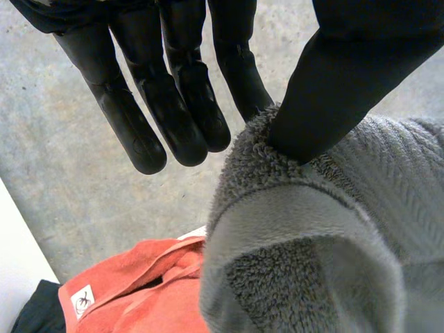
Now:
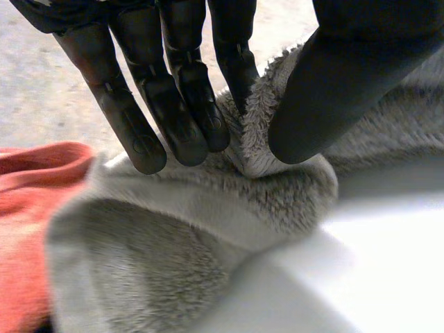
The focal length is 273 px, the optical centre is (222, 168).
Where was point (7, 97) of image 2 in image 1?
[159, 176]
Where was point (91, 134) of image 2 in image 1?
[199, 204]
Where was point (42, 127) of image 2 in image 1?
[173, 196]
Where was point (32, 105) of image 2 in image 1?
[171, 182]
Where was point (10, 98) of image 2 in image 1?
[160, 176]
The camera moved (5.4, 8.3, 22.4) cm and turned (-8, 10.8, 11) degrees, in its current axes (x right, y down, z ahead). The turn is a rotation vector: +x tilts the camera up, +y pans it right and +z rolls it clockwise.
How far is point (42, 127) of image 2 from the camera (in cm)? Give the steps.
Match in image 1: (173, 196)
Lens distortion: small
Corrected for the turn = (173, 196) rotated by (8, -10.8, -11) degrees = (121, 173)
Disparity in x = 121 - 42 = 79 px
Pixels from centre = 121 - 222 = -101 px
Depth = (focal length * move right - pixels from centre * move ahead) / disparity = (273 * 5.4 - (-101) * 22.4) / 79 = (1474.2 - (-2262.4)) / 79 = 3736.6 / 79 = 47.3 cm
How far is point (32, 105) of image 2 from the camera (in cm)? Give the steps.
Match in image 1: (171, 182)
Lens distortion: small
Corrected for the turn = (171, 182) rotated by (8, -10.8, -11) degrees = (116, 159)
Disparity in x = 116 - 32 = 84 px
Pixels from centre = 116 - 222 = -106 px
Depth = (focal length * move right - pixels from centre * move ahead) / disparity = (273 * 5.4 - (-106) * 22.4) / 84 = (1474.2 - (-2374.4)) / 84 = 3848.6 / 84 = 45.8 cm
